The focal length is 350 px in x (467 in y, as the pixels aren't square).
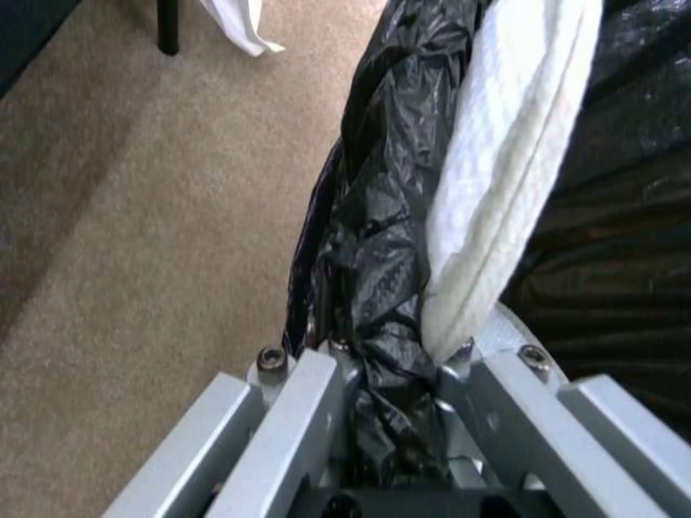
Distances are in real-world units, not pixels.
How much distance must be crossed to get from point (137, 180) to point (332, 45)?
369 millimetres

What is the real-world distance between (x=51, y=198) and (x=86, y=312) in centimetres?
10.3

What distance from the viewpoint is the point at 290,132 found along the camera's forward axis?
52.8cm

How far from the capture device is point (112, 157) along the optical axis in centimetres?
41.1

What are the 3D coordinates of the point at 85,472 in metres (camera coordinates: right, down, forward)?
(-0.240, 0.148, 0.320)

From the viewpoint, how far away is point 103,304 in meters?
0.36

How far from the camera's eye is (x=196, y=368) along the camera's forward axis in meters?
0.38

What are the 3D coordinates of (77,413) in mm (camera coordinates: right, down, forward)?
(-255, 111, 330)

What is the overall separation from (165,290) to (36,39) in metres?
0.21

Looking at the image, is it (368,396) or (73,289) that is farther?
(73,289)

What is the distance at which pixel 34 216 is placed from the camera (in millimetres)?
362

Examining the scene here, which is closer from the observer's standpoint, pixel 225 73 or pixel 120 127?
pixel 120 127

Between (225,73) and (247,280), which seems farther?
(225,73)

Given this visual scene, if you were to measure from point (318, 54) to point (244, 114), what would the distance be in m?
0.17

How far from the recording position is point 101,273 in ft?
1.22

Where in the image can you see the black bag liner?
[381,237]

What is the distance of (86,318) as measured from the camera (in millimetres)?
354

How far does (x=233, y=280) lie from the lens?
1.404ft
